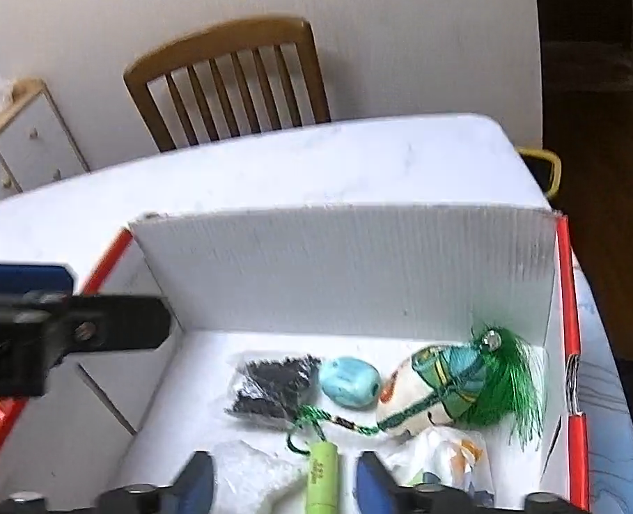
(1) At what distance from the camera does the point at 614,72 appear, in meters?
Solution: I'd say 2.239m.
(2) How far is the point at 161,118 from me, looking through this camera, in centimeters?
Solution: Roughly 119.7cm from the viewpoint.
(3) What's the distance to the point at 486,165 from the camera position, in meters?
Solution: About 0.490m from the camera.
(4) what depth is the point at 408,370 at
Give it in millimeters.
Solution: 266mm or so.
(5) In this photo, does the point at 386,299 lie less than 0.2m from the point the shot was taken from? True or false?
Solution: False.
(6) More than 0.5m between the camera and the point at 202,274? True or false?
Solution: False.
